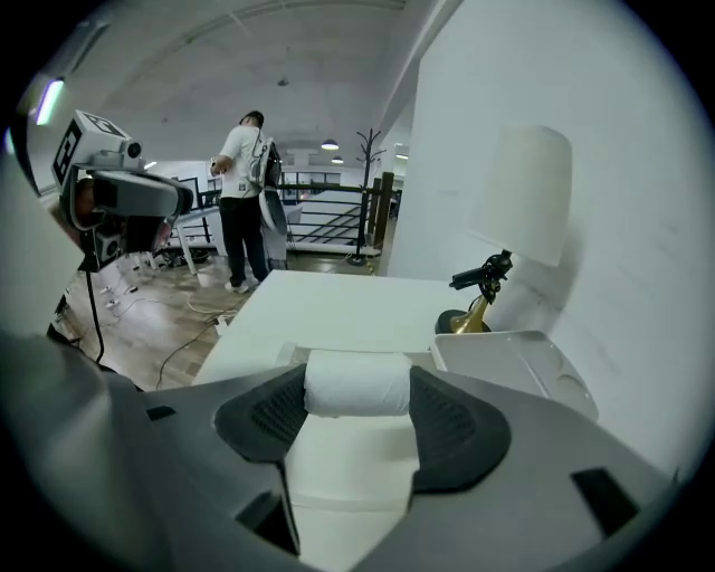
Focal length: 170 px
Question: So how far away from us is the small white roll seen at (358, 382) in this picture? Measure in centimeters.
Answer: About 8.3 centimeters

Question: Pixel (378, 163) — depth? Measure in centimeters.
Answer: About 248.1 centimeters

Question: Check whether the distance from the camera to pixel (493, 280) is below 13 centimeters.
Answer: No

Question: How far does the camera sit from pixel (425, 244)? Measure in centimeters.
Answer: About 82.1 centimeters

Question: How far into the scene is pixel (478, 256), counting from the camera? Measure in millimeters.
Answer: About 436 millimeters

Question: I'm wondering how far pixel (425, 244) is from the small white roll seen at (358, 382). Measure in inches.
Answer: About 33.6 inches

